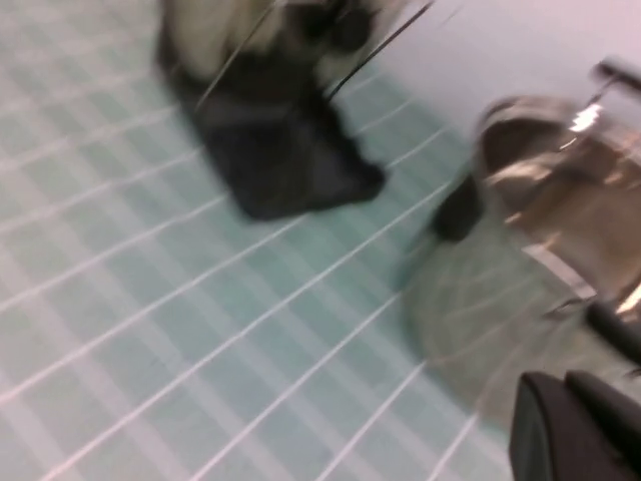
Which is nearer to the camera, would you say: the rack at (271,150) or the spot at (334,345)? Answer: The spot at (334,345)
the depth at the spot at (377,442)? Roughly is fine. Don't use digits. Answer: Thirty-seven centimetres
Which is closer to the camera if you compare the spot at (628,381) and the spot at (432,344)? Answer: The spot at (628,381)
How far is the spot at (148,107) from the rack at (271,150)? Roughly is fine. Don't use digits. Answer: Eleven centimetres
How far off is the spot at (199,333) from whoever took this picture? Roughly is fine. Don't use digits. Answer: Thirty-seven centimetres
